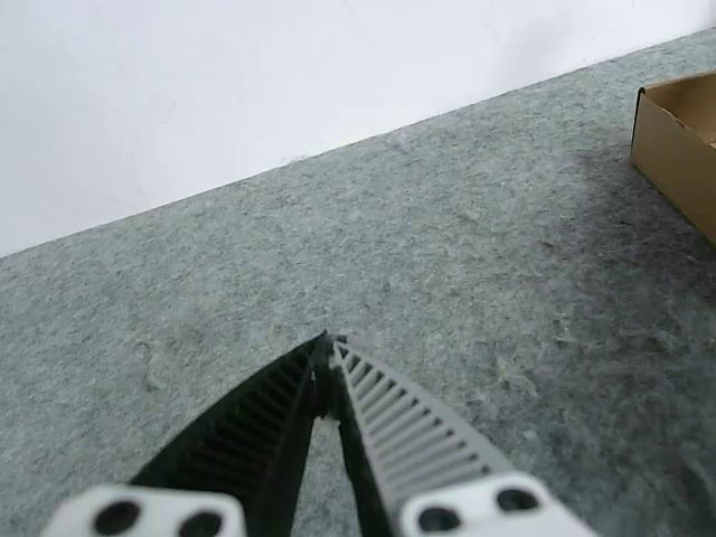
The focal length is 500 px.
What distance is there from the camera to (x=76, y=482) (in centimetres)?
24.2

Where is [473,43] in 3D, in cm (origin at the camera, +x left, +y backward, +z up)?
(-9.9, -43.2, 19.3)

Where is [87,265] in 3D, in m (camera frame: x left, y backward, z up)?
(0.211, -0.395, 0.003)

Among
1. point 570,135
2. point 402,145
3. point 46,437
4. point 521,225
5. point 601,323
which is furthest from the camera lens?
point 402,145

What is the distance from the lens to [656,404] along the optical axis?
20.8 cm

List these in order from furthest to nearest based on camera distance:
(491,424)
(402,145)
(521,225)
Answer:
(402,145) > (521,225) > (491,424)

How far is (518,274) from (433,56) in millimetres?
238

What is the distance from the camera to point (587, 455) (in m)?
0.198

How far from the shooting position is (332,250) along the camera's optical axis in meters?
0.340

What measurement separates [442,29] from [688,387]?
33.2cm

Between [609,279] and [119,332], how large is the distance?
0.292m

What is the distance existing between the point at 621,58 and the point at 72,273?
508 millimetres

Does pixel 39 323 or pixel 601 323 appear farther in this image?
pixel 39 323

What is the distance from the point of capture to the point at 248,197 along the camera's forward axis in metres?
0.422

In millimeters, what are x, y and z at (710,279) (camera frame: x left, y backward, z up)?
(-175, -250, -5)

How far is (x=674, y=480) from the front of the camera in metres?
0.184

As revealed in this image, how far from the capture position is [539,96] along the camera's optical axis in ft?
1.450

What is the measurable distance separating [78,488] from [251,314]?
0.122 m

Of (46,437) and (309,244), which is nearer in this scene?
(46,437)

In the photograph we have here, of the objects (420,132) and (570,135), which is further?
(420,132)

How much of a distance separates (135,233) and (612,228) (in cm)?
35.5

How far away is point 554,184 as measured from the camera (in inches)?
13.39

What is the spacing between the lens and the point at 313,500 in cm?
20.9
